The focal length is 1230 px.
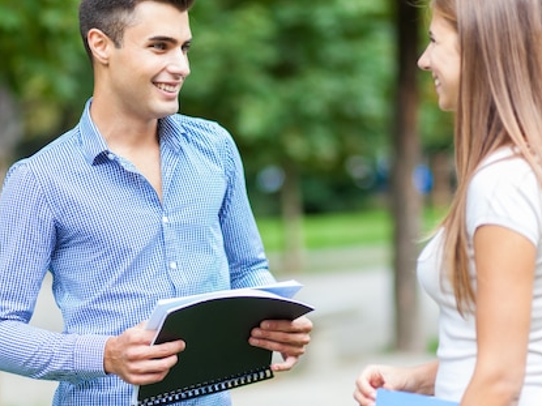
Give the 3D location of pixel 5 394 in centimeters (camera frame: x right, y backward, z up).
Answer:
(-244, -1132, -177)

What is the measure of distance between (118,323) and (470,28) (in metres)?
1.06

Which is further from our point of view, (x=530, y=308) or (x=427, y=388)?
(x=427, y=388)

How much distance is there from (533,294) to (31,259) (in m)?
1.14

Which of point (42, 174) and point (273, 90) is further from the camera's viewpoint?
point (273, 90)

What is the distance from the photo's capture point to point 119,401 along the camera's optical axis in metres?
2.82

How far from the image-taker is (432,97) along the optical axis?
83.3ft

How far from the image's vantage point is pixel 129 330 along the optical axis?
2.58m

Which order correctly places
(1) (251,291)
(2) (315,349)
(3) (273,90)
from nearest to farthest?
(1) (251,291), (2) (315,349), (3) (273,90)

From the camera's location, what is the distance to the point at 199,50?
21.1 m

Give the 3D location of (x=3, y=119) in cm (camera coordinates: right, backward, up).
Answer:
(-528, -2430, 165)

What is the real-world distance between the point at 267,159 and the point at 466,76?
20.9m

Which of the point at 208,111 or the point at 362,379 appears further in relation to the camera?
the point at 208,111

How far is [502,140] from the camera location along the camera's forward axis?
2336 millimetres

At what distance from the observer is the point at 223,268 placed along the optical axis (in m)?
3.04

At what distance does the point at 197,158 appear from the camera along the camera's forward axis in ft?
10.1

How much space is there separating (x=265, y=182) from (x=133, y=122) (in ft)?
126

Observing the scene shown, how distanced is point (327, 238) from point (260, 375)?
31856mm

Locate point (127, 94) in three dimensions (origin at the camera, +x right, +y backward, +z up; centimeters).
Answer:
(-34, -295, 26)

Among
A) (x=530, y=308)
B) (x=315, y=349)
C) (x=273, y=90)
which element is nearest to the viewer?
(x=530, y=308)

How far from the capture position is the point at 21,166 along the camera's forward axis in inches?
111

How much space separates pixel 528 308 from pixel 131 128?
46.8 inches

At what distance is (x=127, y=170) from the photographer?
2926 millimetres
